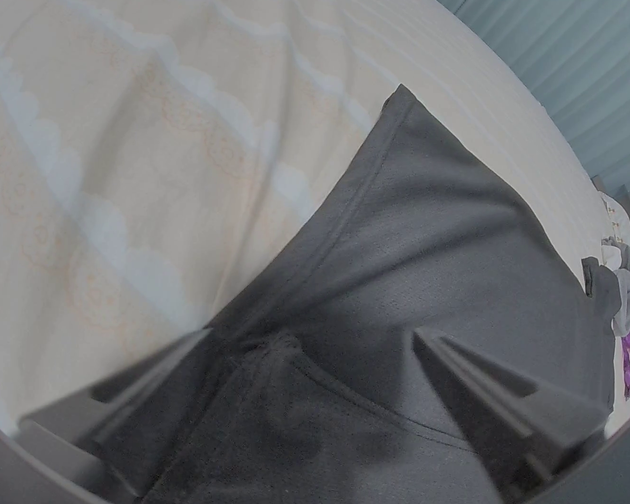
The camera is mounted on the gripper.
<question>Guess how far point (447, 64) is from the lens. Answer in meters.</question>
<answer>0.26</answer>
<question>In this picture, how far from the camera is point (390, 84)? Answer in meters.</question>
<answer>0.17</answer>
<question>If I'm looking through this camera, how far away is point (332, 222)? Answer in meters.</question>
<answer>0.11</answer>
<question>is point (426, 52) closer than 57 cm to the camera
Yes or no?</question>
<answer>yes</answer>
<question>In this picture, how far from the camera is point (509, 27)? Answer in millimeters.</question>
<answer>694</answer>
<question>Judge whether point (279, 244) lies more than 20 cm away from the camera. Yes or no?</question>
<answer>no</answer>
